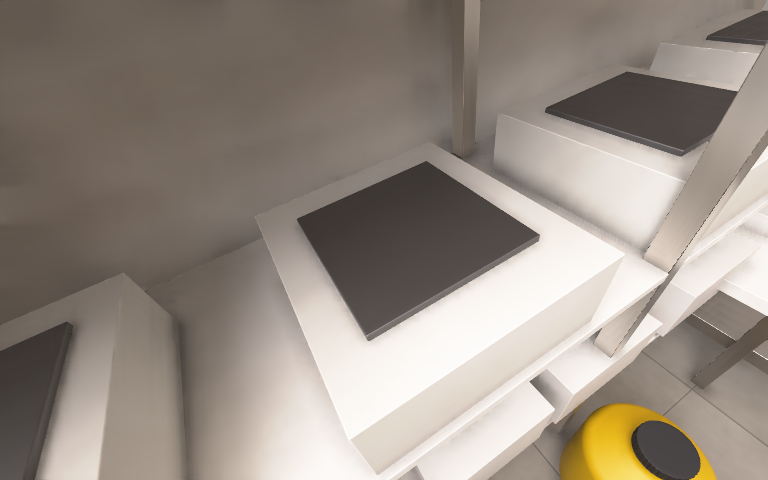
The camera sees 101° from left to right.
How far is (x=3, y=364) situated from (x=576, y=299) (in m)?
0.66

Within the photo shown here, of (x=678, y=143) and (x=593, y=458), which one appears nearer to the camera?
(x=678, y=143)

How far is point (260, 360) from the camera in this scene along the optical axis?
1.598 feet

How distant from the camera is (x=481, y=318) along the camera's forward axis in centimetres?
32.8

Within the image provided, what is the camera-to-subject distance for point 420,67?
72.1cm

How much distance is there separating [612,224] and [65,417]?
2.534ft

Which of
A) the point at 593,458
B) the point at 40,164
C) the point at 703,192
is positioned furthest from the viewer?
the point at 593,458

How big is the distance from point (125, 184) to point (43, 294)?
27.2 cm

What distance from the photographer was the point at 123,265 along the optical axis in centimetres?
64.3

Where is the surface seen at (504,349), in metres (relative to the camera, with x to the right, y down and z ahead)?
(0.126, 0.114, 0.334)

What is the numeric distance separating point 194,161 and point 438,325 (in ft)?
1.80

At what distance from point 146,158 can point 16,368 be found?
352 millimetres

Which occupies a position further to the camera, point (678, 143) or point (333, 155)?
point (333, 155)

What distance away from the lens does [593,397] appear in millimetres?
1091

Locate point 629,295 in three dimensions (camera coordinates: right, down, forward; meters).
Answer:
(0.360, 0.081, 0.470)

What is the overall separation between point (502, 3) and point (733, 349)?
114.0 centimetres

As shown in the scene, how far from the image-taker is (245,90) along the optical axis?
580mm

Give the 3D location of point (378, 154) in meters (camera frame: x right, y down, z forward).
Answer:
(-0.014, -0.212, 0.794)

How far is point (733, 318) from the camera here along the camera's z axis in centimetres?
98.3

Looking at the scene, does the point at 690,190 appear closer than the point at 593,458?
Yes

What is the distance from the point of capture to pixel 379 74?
68.4 centimetres

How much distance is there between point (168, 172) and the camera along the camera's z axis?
592mm

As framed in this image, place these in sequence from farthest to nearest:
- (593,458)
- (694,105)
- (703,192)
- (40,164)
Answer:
(593,458), (694,105), (40,164), (703,192)
